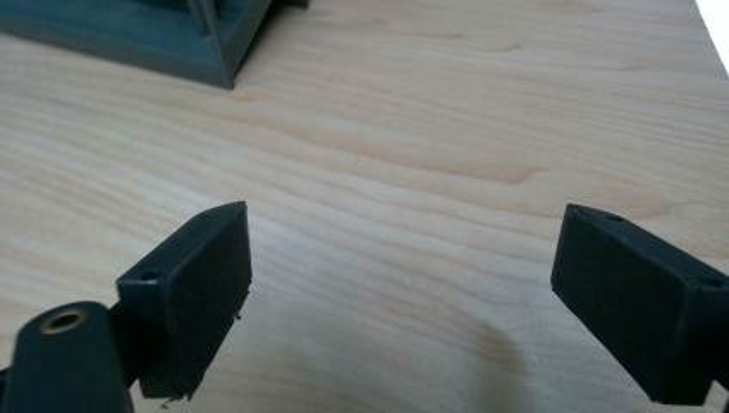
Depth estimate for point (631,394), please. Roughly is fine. 4 in
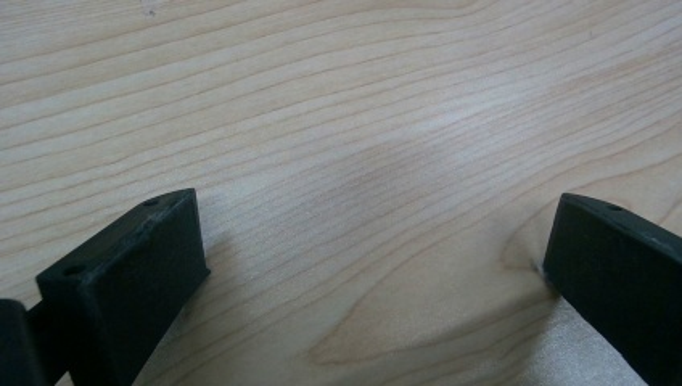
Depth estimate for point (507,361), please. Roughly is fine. 3 in
